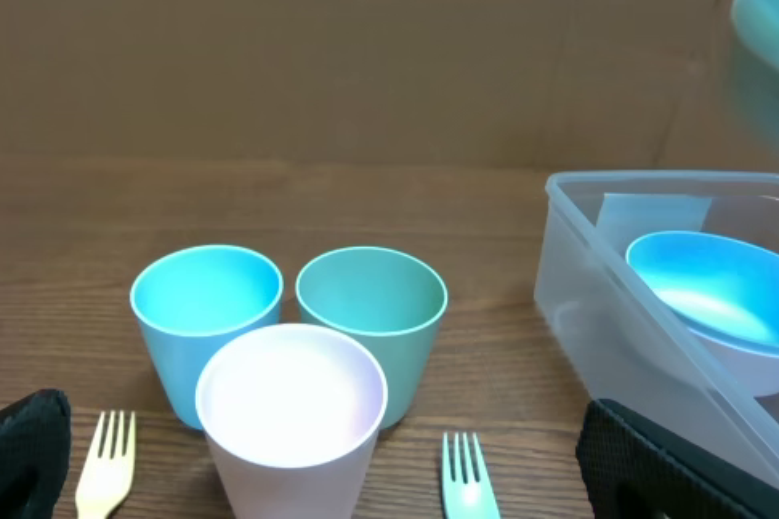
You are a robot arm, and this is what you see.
Q: in the gripper's own frame, how should the end effector translate to align with the green fork (centimeters)? -> Roughly 6.9 cm right and 15.7 cm down.
The distance from the gripper fingertips to the blue cup at (207, 292) is what (centimeters)? -> About 21.8 cm from the blue cup at (207, 292).
Depth to the green fork, please. In centimeters, please. -> Looks like 25.6 cm.
